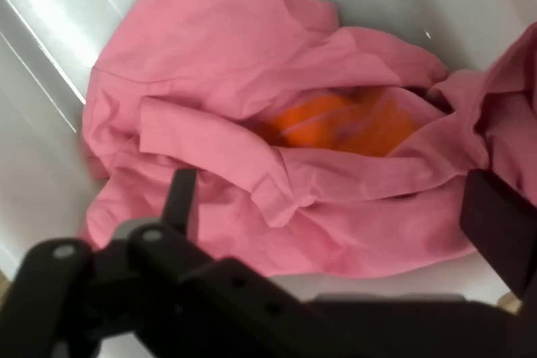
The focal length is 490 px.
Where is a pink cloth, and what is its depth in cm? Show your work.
Pixel: (226, 45)
Endpoints: (335, 273), (383, 32)
Size in the image = sqrt((383 - 335)^2 + (273 - 32)^2) = 246 px
Actual size ≈ 12.5 cm
Depth = focal length * actual size / size in the image = 490 * 12.5 / 246 = 24.9 cm
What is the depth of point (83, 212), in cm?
29.0
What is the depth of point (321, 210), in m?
0.220
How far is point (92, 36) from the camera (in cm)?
30.0
